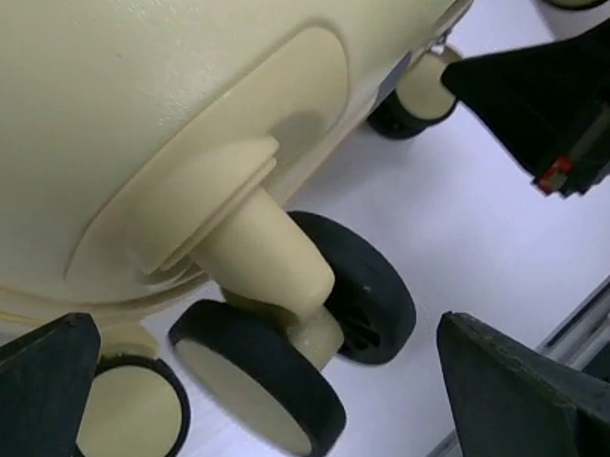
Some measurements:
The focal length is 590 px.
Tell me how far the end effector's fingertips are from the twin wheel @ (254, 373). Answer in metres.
About 0.013m.

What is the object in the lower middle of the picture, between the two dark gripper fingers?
It is a caster with a pair of wheels.

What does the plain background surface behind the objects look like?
A smooth, pale whitish surface

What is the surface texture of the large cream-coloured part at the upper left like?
It has a fine, slightly pebbled texture.

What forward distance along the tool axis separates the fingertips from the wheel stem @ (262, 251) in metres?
Close to 0.011m.

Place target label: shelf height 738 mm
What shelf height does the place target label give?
738 mm

